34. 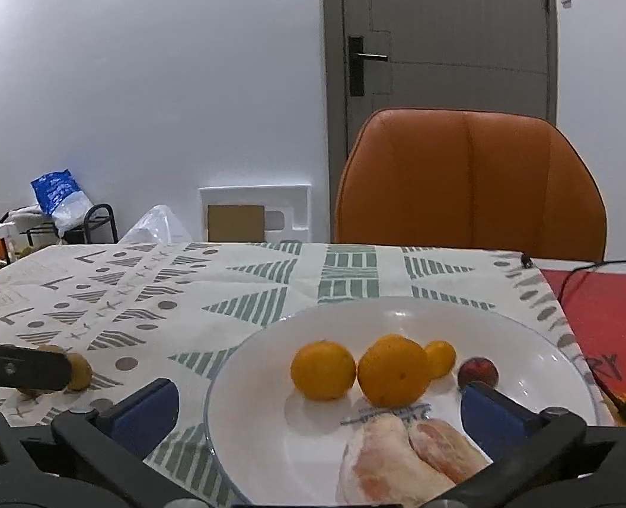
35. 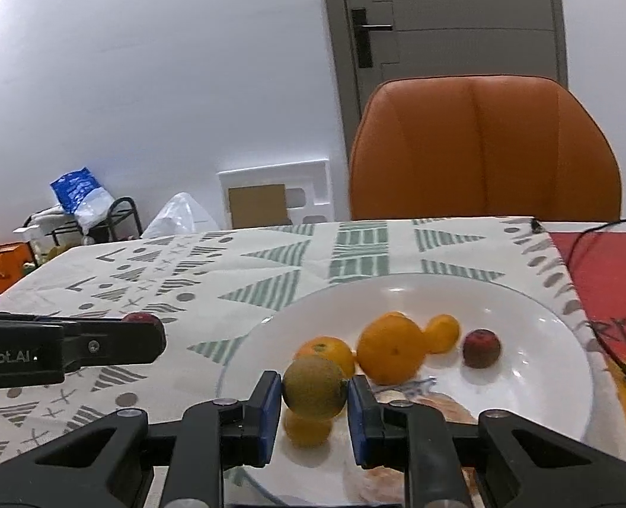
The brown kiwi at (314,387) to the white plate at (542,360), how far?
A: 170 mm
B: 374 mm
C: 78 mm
A
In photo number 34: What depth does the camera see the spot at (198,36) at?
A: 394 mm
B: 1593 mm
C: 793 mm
B
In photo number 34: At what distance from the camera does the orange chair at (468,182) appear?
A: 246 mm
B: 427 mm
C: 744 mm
C
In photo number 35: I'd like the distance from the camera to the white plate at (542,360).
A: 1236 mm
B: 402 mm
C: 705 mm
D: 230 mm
D
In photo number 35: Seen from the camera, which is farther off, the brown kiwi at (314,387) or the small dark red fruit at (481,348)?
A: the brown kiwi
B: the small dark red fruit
B
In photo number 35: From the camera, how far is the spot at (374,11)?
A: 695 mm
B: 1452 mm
B
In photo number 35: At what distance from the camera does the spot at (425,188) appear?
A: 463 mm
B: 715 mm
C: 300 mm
B
